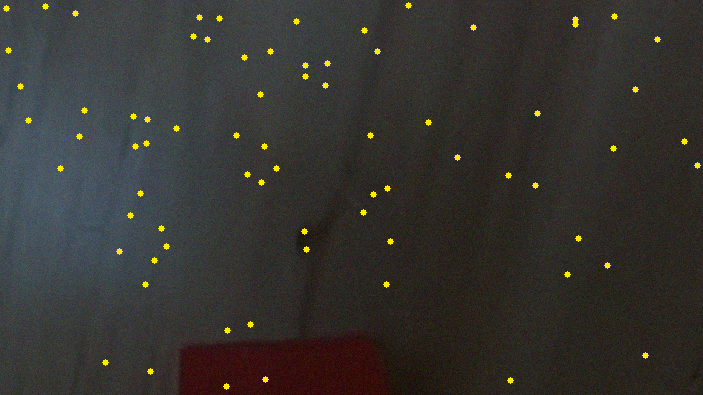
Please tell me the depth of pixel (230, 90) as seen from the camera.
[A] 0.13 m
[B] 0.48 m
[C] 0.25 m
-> A
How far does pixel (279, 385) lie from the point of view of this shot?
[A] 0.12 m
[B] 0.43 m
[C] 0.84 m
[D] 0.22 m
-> A
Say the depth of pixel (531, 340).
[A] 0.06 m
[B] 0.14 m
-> B
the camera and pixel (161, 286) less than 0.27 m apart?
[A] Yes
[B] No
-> A
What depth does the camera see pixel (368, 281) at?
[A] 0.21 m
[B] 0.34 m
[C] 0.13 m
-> C
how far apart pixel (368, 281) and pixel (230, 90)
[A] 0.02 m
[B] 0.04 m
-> B
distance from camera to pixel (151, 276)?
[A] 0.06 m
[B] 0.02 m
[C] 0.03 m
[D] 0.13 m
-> D
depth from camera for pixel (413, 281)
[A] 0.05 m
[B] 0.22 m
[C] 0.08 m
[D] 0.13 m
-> D
